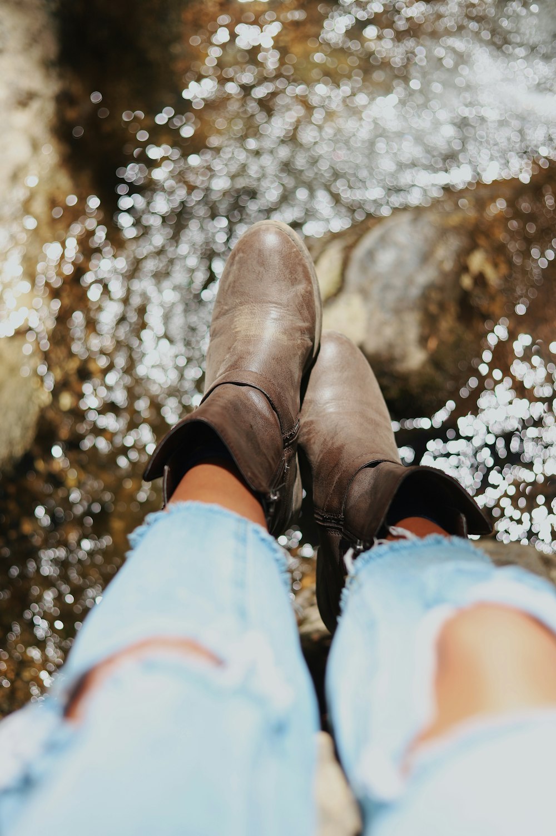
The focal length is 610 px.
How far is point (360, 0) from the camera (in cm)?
68.6
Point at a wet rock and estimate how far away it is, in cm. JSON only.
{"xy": [421, 289], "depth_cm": 58.4}
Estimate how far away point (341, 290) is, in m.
0.614
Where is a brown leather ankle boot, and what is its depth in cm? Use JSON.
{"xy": [253, 371], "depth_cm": 50.0}
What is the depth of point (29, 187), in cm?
64.2
